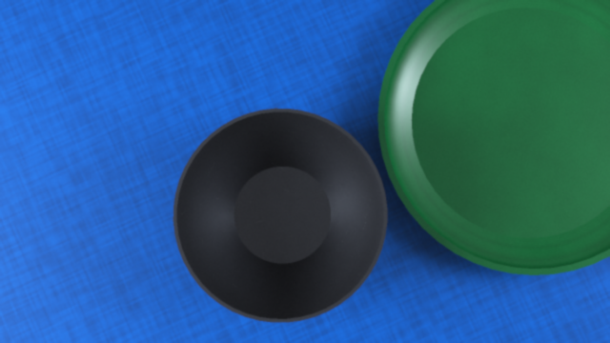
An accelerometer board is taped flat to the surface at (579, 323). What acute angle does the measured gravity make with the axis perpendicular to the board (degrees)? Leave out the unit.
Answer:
0
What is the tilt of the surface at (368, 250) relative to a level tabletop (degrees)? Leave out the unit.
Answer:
66
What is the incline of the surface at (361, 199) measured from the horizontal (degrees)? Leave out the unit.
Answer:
56
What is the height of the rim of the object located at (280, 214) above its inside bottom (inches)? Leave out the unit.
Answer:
1.3
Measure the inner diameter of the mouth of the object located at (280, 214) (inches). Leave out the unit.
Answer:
3.5
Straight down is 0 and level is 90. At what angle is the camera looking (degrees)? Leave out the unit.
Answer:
3
